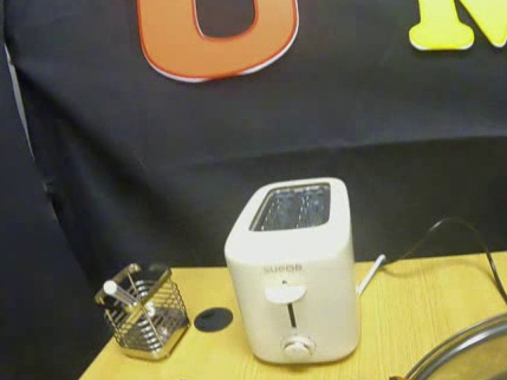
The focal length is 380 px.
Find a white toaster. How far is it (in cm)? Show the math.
Position in the image: (291, 260)
Opposite edges: (231, 278), (353, 267)
Span in the image = √((353 - 231)² + (278 - 267)²) = 122 px
Real span ≈ 10.7 cm
Distance from the camera = focal length · real span / span in the image = 380 · 10.7 / 122 = 33.3 cm
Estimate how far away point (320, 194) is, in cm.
42.8
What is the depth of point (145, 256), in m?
0.658
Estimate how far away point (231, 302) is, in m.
0.483
